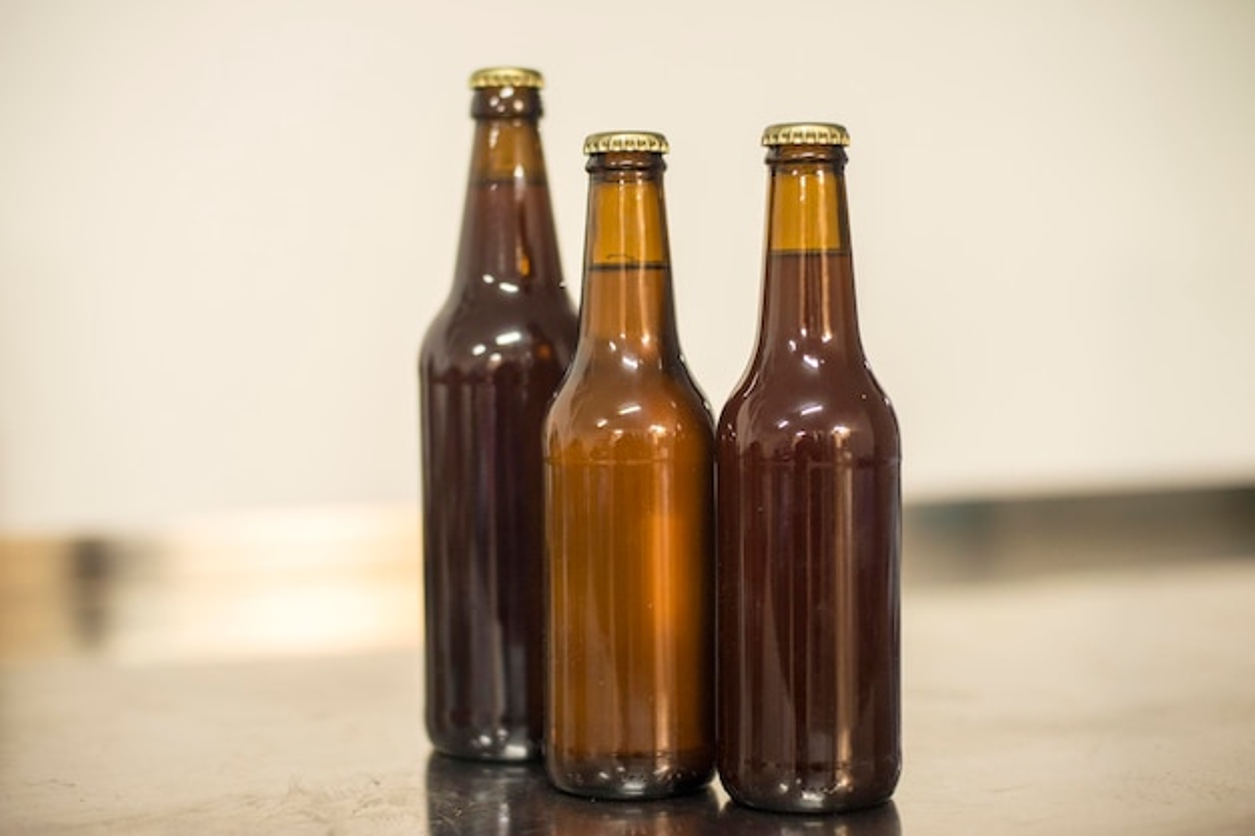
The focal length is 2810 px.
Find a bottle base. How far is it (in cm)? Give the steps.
Pixel: (814, 786)
Edges: (724, 788), (897, 784)
Apparent size = √((897 - 724)² + (788 - 784)²) = 173 px
Physical size ≈ 5.9 cm
Depth = focal length × physical size / apparent size = 2810 × 5.9 / 173 = 95.8 cm
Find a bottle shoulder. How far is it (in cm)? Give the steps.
Pixel: (810, 411)
Edges: (722, 409), (897, 418)
Apparent size = √((897 - 722)² + (418 - 409)²) = 175 px
Physical size ≈ 5.9 cm
Depth = focal length × physical size / apparent size = 2810 × 5.9 / 175 = 94.7 cm
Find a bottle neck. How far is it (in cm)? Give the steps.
Pixel: (808, 255)
Edges: (804, 147), (810, 353)
Apparent size = √((810 - 804)² + (353 - 147)²) = 206 px
Physical size ≈ 7.0 cm
Depth = focal length × physical size / apparent size = 2810 × 7.0 / 206 = 95.5 cm
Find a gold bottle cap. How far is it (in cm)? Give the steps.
Pixel: (804, 133)
Edges: (762, 133), (849, 135)
Apparent size = √((849 - 762)² + (135 - 133)²) = 87 px
Physical size ≈ 2.9 cm
Depth = focal length × physical size / apparent size = 2810 × 2.9 / 87 = 93.7 cm
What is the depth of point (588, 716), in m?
0.975
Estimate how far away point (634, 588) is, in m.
0.969
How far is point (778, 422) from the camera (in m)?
0.944
